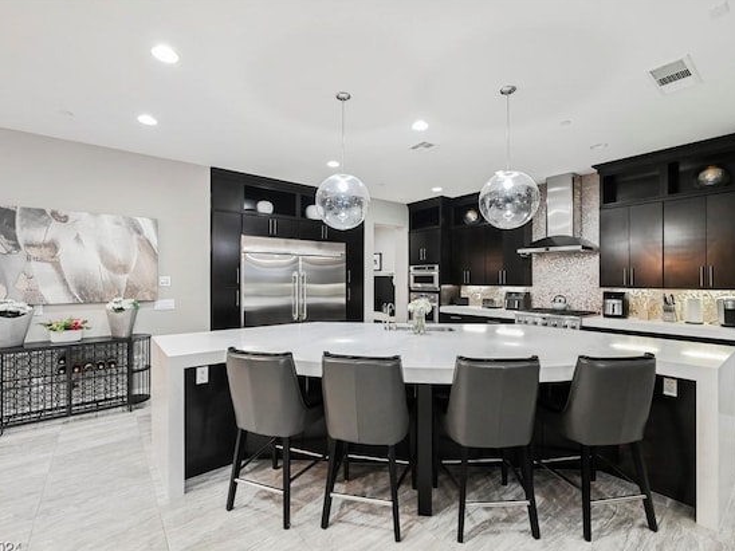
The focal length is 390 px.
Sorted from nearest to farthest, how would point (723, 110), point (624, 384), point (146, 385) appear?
point (624, 384) → point (723, 110) → point (146, 385)

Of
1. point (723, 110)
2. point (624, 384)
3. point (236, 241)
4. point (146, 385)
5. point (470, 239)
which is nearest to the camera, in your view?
point (624, 384)

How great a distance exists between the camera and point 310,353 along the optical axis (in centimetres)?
246

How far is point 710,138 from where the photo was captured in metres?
3.89

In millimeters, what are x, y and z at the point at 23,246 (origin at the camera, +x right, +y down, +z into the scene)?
(-3359, -287, 3872)

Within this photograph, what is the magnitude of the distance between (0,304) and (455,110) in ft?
14.2

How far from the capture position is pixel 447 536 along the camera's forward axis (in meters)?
2.06

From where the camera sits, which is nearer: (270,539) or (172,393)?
(270,539)

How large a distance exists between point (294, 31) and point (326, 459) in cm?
277

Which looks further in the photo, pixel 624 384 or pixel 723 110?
pixel 723 110

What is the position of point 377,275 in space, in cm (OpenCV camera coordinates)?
(25, 0, 937)

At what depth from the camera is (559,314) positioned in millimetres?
5091

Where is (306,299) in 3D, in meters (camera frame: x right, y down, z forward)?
(-0.94, 0.38, 6.03)

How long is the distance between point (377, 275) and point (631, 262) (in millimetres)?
5583

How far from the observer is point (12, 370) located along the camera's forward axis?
12.0ft

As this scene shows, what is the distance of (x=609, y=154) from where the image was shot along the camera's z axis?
14.5ft

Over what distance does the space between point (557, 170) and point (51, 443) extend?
6.15 meters

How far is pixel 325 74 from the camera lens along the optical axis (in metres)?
2.74

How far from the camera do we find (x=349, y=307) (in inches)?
260

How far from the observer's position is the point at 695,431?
2.19m

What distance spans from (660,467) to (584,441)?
802 mm

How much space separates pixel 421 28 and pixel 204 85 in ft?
5.50
